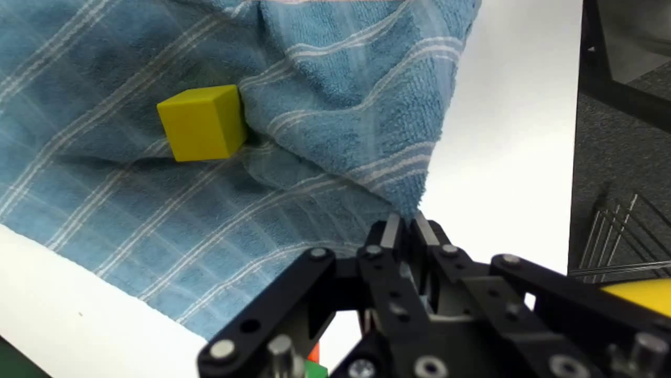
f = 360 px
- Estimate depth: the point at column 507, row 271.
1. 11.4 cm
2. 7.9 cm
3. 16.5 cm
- 1
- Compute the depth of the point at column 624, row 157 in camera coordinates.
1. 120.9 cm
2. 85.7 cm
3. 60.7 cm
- 1
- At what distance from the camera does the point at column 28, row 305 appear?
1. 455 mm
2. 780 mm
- 1
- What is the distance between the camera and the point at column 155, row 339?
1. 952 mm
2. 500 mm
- 2
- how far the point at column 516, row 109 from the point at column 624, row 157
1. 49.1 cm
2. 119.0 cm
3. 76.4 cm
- 2
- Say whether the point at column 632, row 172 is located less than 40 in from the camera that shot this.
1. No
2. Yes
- 1
